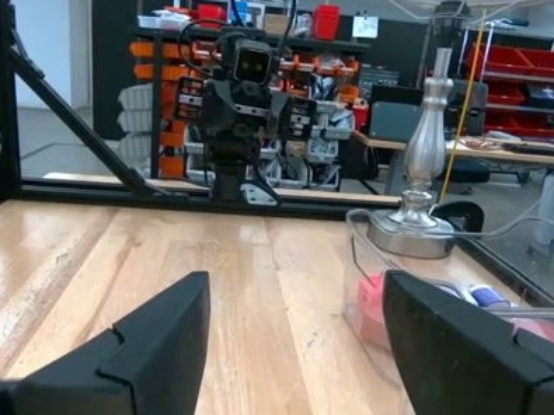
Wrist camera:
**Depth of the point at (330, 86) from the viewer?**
227.5 cm

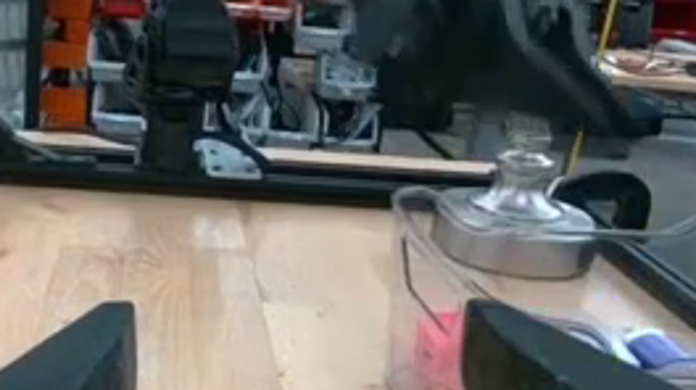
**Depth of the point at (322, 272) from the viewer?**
63.0 cm

